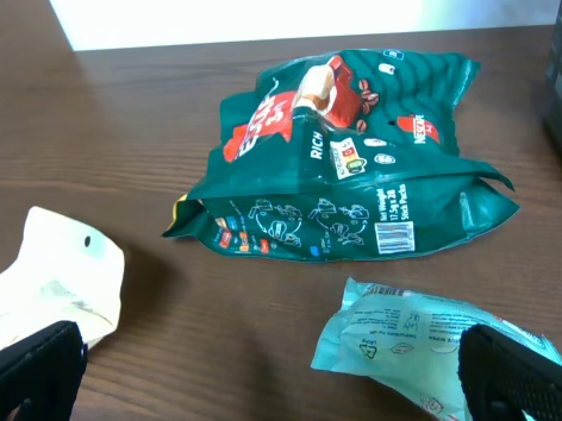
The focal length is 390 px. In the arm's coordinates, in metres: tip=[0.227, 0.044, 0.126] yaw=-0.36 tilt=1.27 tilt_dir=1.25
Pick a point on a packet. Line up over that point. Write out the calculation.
Packet: pixel (337, 182)
Going straight down, the gripper lands: below the image
Offset right in the image: about 0.033 m
Offset up in the image: about 0.132 m
Image right, in the arm's axes = (cos(yaw), sin(yaw)) = (cos(-0.36), sin(-0.36)) = (0.936, -0.352)
Image up, in the arm's axes = (-sin(yaw), cos(yaw)) = (0.352, 0.936)
Move = offset right * image right + offset up * image up = 0.033 * (0.936, -0.352) + 0.132 * (0.352, 0.936) = (0.077, 0.112) m
Target = tip + move = (0.227, 0.044) + (0.077, 0.112) = (0.304, 0.156) m
Length of the move = sqrt(0.077^2 + 0.112^2) = 0.136 m
Lined up to begin with (within 0.02 m)? 0.136 >= 0.02, so no
